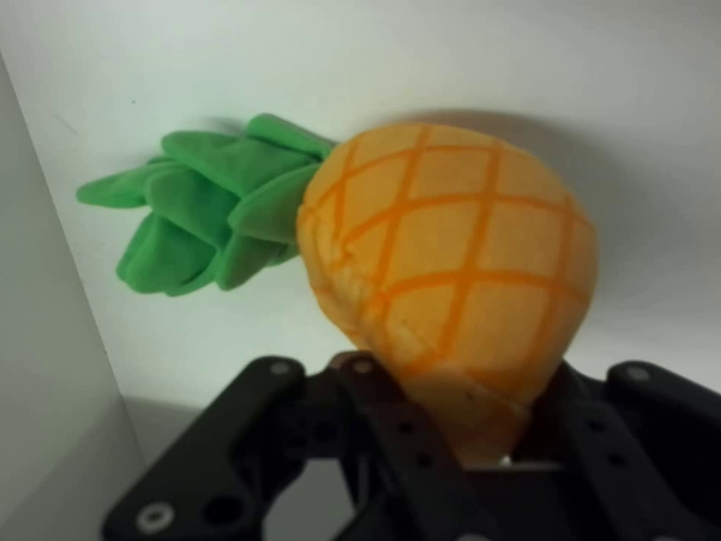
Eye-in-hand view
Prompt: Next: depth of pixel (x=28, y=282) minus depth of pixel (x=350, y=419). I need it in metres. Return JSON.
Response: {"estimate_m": 0.088}

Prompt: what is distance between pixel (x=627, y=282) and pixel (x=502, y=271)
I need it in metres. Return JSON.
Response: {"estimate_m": 0.095}

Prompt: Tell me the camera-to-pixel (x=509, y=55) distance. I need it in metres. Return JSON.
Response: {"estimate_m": 0.154}

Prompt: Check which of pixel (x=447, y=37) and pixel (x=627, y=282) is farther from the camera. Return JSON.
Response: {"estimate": "pixel (x=627, y=282)"}

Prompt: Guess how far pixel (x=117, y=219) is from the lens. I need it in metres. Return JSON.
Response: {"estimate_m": 0.211}

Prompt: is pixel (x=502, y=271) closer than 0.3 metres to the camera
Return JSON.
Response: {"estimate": true}

